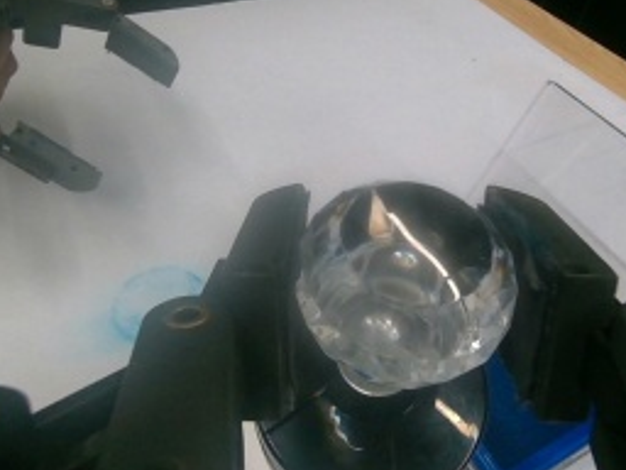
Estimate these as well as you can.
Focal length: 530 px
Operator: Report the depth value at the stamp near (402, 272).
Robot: ~0.079 m
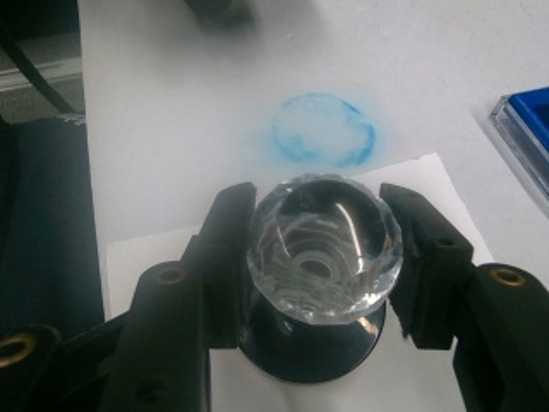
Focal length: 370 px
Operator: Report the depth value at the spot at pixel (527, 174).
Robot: ~0.166 m
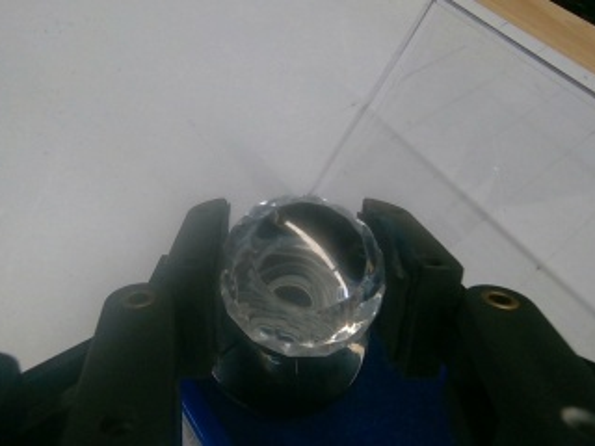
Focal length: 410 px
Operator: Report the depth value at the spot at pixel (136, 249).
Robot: ~0.162 m
